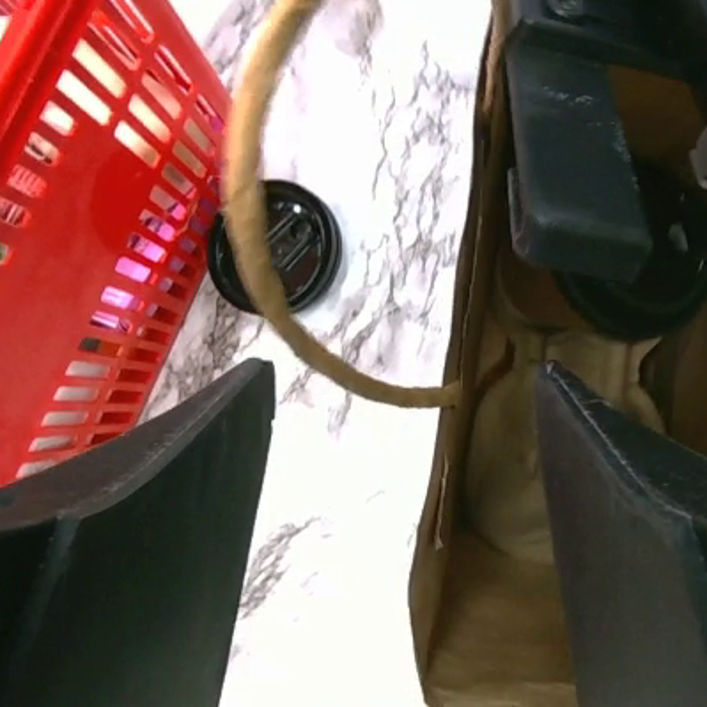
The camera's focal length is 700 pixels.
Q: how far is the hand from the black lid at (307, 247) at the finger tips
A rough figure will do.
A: Around 13 inches
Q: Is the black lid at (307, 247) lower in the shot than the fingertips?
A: No
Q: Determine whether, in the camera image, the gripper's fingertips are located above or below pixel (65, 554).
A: Above
